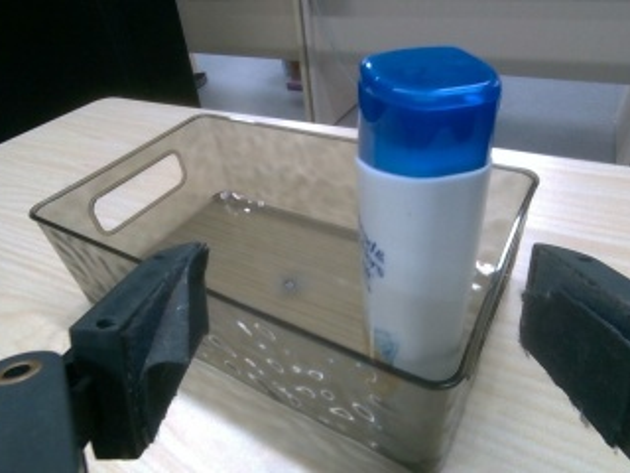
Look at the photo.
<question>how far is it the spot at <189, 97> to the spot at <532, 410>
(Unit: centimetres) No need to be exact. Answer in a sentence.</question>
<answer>They're about 152 centimetres apart.</answer>
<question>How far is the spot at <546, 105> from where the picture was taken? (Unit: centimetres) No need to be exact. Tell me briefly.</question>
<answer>199 centimetres from the camera.</answer>
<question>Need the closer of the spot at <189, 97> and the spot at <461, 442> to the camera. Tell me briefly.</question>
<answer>The spot at <461, 442>, it seems.</answer>
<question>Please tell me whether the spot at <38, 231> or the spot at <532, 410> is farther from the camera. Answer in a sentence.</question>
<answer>It's the spot at <38, 231>.</answer>
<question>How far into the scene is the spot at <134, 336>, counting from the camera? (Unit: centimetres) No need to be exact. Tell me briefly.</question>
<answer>Close to 7 centimetres.</answer>
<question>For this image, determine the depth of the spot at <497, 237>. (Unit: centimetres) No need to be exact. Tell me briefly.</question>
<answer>Around 28 centimetres.</answer>
